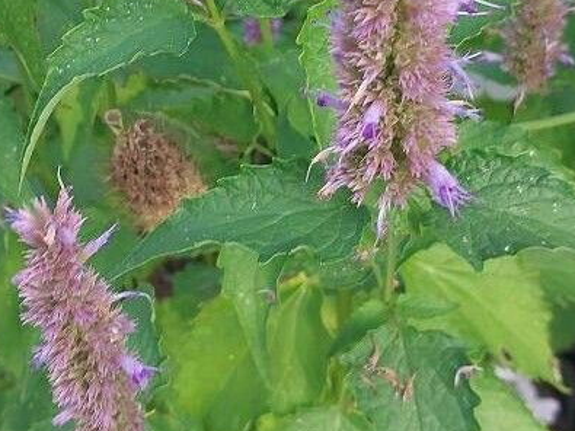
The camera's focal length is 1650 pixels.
true width of the dried seed head ... 1.0 inches
farther of the dried seed head and the purple flower spike at (77, 329) ... The dried seed head
more remote of the green leaf at (256, 219) and the green stem at (242, 69) ... The green stem
